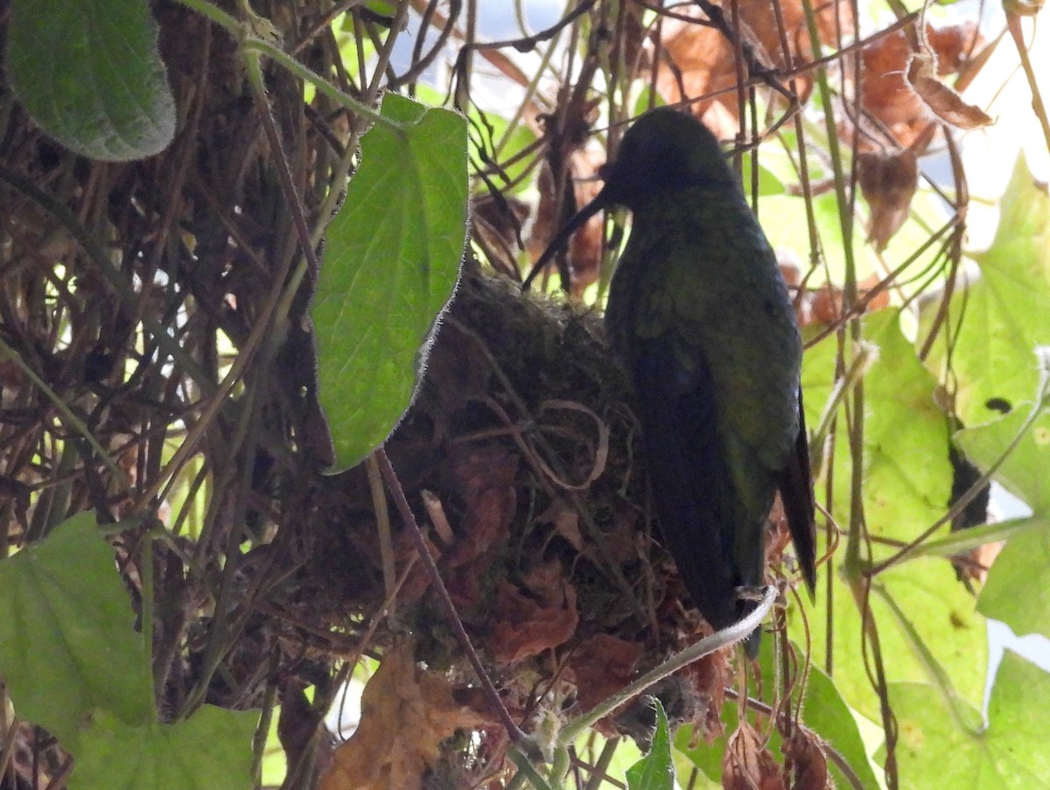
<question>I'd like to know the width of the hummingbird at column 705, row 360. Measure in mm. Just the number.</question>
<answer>30</answer>
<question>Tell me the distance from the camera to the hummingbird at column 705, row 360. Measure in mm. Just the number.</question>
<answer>283</answer>
